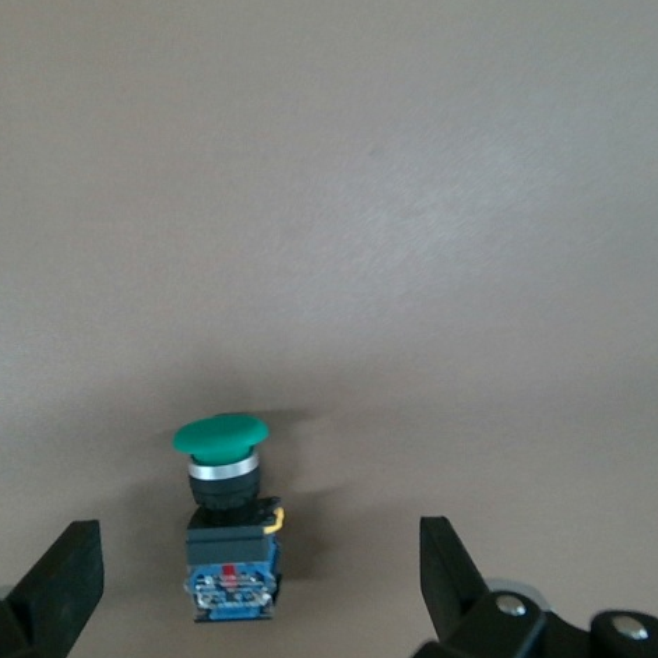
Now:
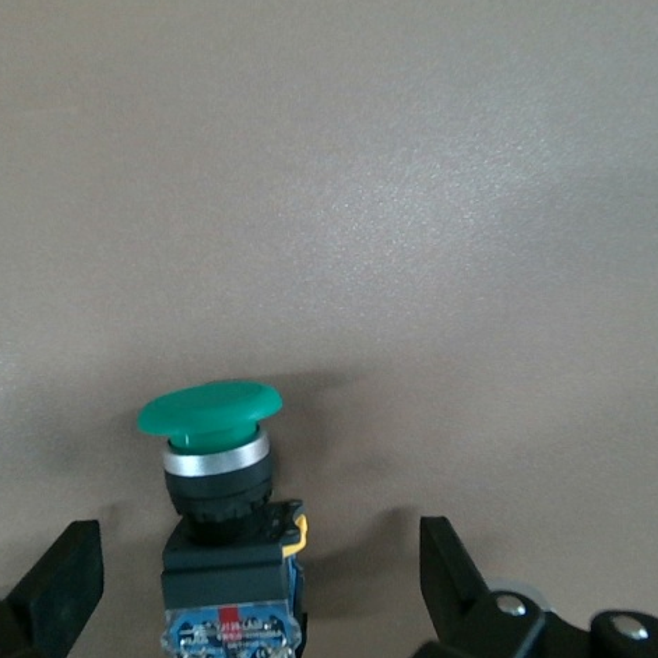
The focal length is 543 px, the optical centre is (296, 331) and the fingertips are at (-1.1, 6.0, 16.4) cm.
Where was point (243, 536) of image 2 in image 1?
[239, 519]
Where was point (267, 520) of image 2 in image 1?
[256, 509]
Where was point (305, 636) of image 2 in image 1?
[279, 587]
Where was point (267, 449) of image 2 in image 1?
[257, 462]
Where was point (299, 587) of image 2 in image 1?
[276, 554]
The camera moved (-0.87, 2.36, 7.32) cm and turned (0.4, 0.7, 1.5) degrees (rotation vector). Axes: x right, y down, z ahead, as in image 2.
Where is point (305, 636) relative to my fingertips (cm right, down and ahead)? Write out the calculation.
Same point in image 1: (279, 587)
Lens distortion: small
Without the rotation = (279, 587) rotated by (-0.4, -0.7, -1.5) degrees = (279, 592)
Parallax in y = 592 − 636 = -44 px
Pixels from centre = 592 − 331 = 261 px
Depth = (focal length × move down − pixels from centre × move ahead) ÷ parallax = (543 × 2.36 − 261 × 7.32) ÷ (-44) = (1281.48 − 1910.52) ÷ (-44) = -629.04 ÷ (-44) = 14.3 cm
Right of the camera = (x − centre x) × depth ÷ focal length = (305 − 296) × 14.3 ÷ 543 = 0.2 cm
Down from the camera = (y − centre y) × depth ÷ focal length = (636 − 331) × 14.3 ÷ 543 = 8.0 cm
From the fingertips = (right, down, depth) − fingertips = (0.2, 8.0, 14.3) − (-1.1, 6.0, 16.4) = (1.3, 2.0, -2.1) cm
Between the fingers? no
